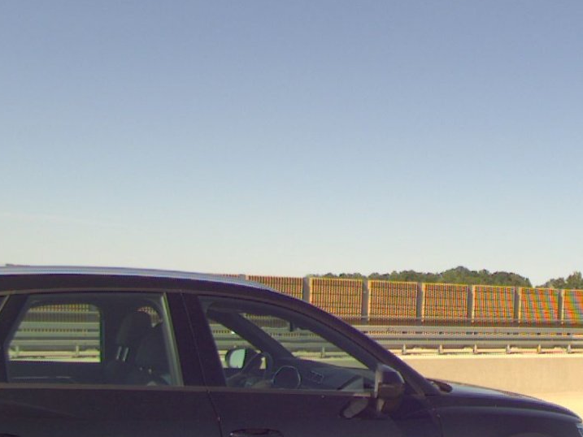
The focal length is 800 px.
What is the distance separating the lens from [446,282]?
84.6ft

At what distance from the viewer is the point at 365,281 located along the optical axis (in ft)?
80.9

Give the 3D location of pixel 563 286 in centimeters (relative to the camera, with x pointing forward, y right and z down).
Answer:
(2788, 987, 236)

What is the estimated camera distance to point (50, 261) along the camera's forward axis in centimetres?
2102

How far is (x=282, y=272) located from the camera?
23.5 m

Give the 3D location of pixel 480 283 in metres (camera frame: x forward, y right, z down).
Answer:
(26.38, 6.40, 2.12)

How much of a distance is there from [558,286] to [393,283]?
23.1 ft

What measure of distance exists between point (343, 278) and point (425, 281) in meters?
3.00

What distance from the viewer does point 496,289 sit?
26703mm

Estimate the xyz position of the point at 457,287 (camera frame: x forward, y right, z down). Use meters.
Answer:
(25.91, 5.51, 2.22)

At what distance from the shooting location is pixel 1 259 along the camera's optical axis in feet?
67.9

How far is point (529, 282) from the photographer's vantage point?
27.3 m

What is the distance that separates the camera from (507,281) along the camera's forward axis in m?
26.9

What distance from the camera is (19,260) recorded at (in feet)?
68.2
